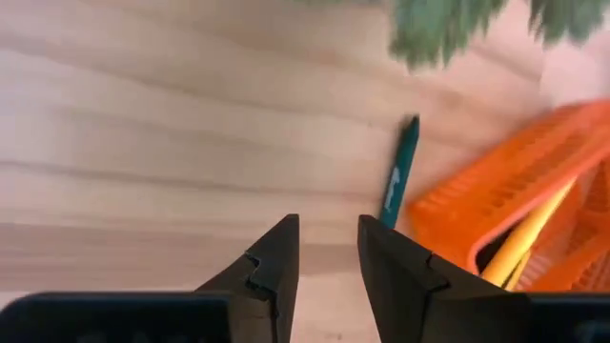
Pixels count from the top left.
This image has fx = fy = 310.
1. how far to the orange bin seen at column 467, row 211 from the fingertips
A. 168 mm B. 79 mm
B. 79 mm
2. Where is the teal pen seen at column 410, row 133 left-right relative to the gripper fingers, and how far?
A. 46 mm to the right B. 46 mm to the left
A. 46 mm to the right
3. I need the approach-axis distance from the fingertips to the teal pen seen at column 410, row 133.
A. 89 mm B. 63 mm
B. 63 mm
